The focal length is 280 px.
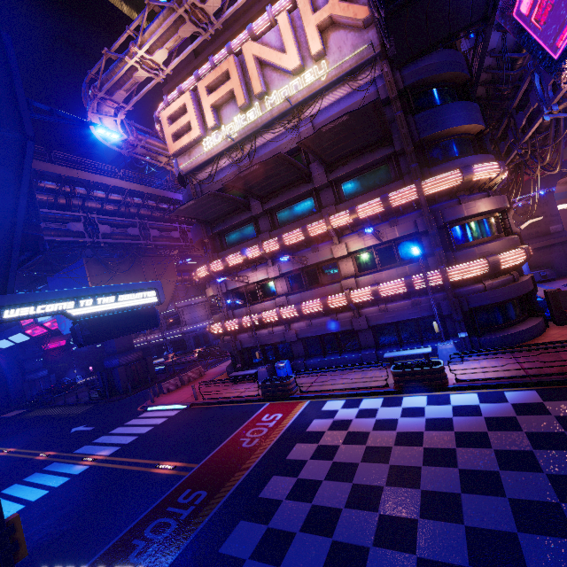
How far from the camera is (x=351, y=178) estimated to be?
17719 mm

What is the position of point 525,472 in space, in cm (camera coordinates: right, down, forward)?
(595, 464, 696)

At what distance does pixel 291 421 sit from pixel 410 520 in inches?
283

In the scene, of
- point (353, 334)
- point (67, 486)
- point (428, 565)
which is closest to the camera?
point (428, 565)

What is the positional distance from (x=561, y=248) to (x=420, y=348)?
2504 centimetres

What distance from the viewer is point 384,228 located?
1648cm

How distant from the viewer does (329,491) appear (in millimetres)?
8086

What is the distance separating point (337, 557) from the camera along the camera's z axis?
608 centimetres

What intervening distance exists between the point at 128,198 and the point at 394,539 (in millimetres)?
29871

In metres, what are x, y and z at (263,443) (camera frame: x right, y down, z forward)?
(-0.83, 6.65, 11.78)

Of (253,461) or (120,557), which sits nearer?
(120,557)

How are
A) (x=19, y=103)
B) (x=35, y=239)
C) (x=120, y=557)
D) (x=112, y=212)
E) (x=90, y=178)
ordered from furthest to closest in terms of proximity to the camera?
(x=112, y=212)
(x=90, y=178)
(x=35, y=239)
(x=120, y=557)
(x=19, y=103)

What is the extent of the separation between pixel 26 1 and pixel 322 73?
70.8 metres

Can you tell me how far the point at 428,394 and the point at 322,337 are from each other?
8.26 metres

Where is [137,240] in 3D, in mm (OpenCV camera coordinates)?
(-14418, -4251, 28047)

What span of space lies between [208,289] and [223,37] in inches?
777

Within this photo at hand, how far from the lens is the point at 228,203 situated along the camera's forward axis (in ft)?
64.3

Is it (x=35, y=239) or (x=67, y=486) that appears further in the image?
(x=67, y=486)

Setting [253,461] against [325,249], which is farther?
[325,249]

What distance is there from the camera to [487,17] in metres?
13.0

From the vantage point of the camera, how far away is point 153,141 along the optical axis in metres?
29.9

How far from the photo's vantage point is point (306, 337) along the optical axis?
792 inches

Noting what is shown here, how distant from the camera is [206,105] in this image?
64.2ft
